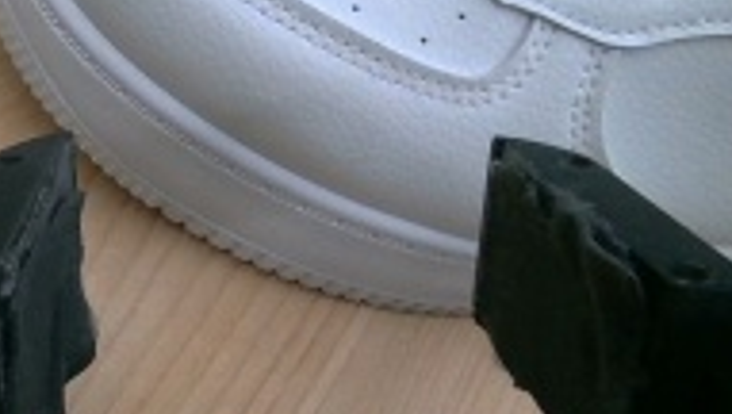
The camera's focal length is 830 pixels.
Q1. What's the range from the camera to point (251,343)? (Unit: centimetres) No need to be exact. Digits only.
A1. 16

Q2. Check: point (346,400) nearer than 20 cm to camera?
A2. yep

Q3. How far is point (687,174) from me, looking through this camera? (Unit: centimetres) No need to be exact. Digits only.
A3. 17

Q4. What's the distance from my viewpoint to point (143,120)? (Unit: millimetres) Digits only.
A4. 139

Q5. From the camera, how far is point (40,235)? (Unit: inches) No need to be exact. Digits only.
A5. 3

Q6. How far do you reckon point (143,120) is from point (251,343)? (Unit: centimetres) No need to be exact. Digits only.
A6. 5

